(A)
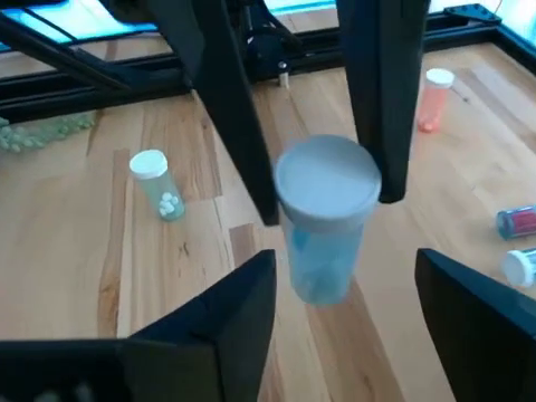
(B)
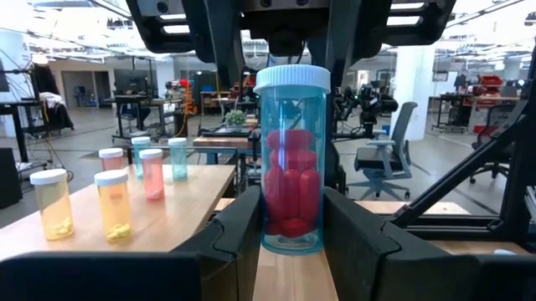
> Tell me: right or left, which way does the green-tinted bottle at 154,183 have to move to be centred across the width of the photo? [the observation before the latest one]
Right
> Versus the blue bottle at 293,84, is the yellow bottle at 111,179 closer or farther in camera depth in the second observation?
Farther
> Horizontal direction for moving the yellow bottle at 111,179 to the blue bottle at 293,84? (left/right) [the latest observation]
Right
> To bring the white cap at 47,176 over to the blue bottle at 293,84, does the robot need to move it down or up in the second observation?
Up
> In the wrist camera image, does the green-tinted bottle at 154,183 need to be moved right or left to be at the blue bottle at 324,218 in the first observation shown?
Right
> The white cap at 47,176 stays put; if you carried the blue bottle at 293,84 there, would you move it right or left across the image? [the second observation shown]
Left
